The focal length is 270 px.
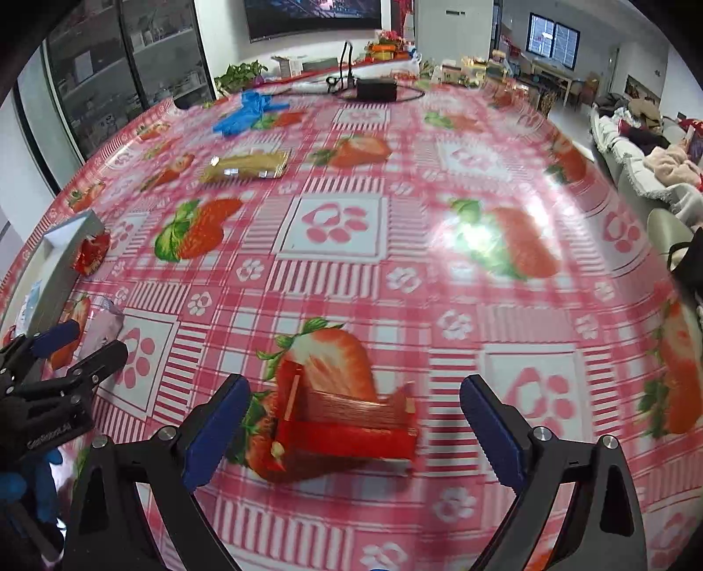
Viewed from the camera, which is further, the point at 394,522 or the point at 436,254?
the point at 436,254

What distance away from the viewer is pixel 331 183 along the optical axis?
214 mm

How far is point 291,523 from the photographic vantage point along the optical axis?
3.48 inches

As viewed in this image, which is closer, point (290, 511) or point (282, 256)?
point (290, 511)

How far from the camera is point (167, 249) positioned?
0.611 feet

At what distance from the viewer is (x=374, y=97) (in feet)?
1.143

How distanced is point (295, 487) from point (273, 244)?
0.148 meters

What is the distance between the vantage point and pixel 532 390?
4.53 inches

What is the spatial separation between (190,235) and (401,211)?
0.565 feet

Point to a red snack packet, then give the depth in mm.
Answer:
(347, 428), 92 mm

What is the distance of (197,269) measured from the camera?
17.0cm

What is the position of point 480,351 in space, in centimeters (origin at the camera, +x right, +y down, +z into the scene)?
(6.6, 2.7, 13.0)

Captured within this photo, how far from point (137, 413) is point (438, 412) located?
6.76 inches

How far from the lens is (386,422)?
0.093 metres

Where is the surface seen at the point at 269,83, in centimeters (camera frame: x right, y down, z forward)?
(-66.8, -168.6, 153.7)

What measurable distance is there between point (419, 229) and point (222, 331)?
143 millimetres

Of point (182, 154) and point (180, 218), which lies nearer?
point (180, 218)

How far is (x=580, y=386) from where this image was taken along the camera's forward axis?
11.0cm
